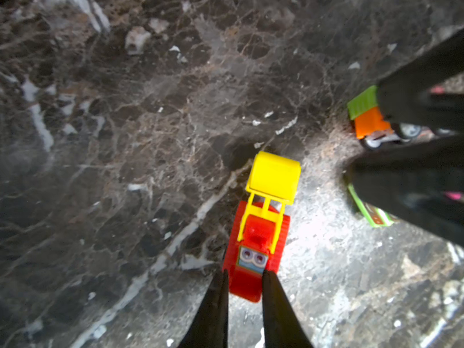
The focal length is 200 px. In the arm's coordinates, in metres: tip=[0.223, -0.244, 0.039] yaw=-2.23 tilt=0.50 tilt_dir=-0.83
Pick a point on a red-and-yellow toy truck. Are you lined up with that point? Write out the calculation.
Red-and-yellow toy truck: pixel (260, 226)
Going straight down, the gripper lands at: (245, 279)
Error right in the image ~ 0.007 m
Error up in the image ~ 0.025 m
Image right, in the arm's axes = (cos(yaw), sin(yaw)) = (cos(-2.23), sin(-2.23)) = (-0.612, -0.790)
Image up, in the arm's axes = (-sin(yaw), cos(yaw)) = (0.790, -0.612)
Move = error right * image right + error up * image up = 0.007 * (-0.612, -0.790) + 0.025 * (0.790, -0.612) = (0.015, -0.021) m
Goal = tip + move = (0.223, -0.244) + (0.015, -0.021) = (0.238, -0.265) m
Distance to move = sqrt(0.015**2 + (-0.021)**2) = 0.026 m
Lined up (within 0.02 m)? 0.026 >= 0.02, so no
